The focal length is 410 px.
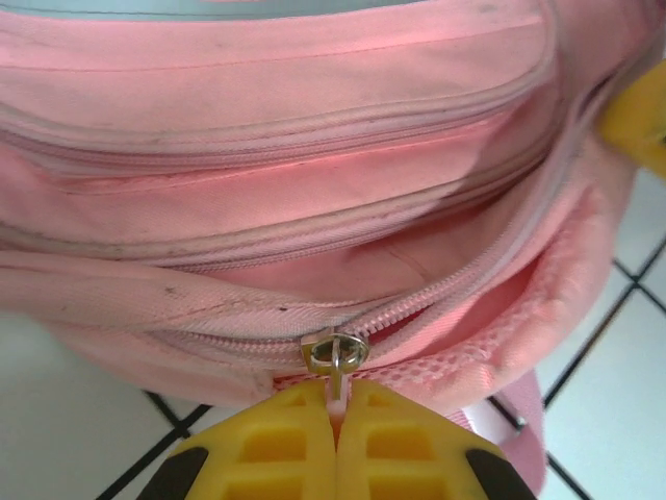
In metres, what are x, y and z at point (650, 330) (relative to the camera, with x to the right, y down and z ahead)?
(0.156, 0.038, 0.198)

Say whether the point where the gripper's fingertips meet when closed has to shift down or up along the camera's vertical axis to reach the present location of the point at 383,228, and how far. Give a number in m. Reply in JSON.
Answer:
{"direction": "up", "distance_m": 0.042}

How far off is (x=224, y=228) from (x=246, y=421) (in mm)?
56

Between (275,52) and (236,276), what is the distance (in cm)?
7.6

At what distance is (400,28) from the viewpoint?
15.0 cm

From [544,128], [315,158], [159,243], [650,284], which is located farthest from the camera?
[650,284]

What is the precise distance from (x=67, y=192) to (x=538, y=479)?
19.7 cm

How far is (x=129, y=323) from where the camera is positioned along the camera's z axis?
0.100 meters

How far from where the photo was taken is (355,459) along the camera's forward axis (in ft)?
0.202

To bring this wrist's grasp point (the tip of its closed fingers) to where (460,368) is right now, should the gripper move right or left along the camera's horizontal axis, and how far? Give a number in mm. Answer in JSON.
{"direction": "right", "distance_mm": 35}

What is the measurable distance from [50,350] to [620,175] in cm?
22.0

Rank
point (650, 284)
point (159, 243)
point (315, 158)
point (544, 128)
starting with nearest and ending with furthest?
1. point (159, 243)
2. point (315, 158)
3. point (544, 128)
4. point (650, 284)

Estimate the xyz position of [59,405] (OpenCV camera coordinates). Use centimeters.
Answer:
(-10.1, 5.7, 15.1)

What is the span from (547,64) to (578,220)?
71 mm

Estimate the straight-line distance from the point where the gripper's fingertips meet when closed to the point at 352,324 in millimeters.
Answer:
19

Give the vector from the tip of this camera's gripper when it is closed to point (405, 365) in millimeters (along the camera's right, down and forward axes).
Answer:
(19, -3, 20)

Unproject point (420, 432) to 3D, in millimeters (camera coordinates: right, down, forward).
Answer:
(16, 31, 71)

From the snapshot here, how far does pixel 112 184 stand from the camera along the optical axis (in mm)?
116

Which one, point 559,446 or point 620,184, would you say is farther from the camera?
point 559,446

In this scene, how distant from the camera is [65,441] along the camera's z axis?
14.8 centimetres

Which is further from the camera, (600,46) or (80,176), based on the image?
(600,46)

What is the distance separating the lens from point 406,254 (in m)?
0.138

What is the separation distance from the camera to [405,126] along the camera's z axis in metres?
0.139

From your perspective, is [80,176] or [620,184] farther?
[620,184]

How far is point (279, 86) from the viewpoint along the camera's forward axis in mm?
130

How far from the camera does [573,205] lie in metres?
0.133

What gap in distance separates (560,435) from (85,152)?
0.680 feet
